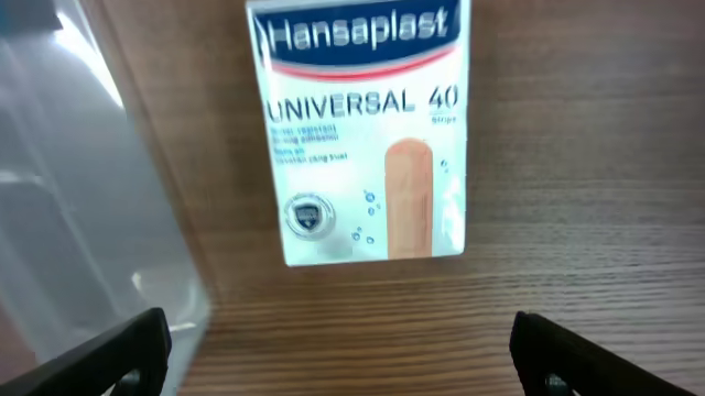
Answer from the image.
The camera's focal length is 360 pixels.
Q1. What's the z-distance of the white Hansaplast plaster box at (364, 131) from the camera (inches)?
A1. 5.4 in.

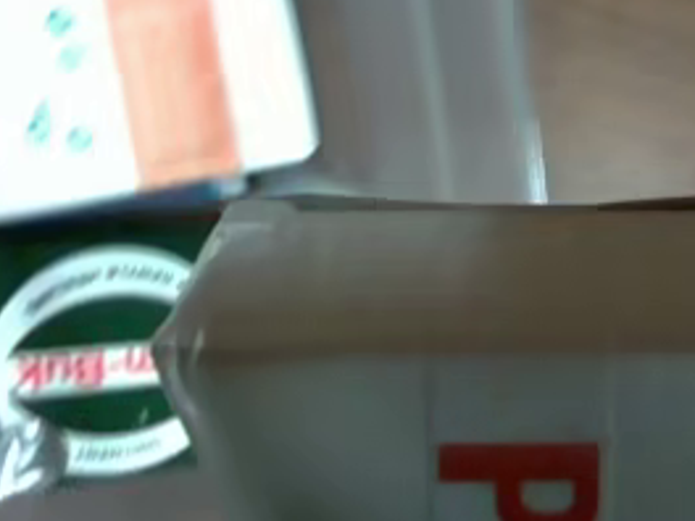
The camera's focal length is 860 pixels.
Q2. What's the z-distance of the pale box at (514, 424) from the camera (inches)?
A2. 2.2 in.

